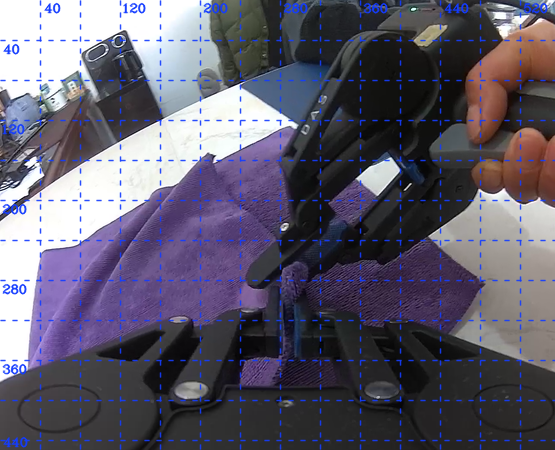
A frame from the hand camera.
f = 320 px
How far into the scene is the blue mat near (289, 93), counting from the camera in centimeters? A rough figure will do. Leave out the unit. 51
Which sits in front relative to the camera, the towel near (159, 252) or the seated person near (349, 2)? towel
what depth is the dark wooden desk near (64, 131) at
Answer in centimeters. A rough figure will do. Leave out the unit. 94
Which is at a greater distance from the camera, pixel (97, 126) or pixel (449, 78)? pixel (97, 126)
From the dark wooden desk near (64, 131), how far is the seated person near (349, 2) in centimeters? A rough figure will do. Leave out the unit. 98
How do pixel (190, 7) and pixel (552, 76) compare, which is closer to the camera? pixel (552, 76)
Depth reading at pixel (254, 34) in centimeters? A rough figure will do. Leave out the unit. 101
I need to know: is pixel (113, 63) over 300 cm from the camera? No.
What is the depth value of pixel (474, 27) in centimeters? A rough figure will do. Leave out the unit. 14
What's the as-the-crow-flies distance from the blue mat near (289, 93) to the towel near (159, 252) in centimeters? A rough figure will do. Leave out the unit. 35
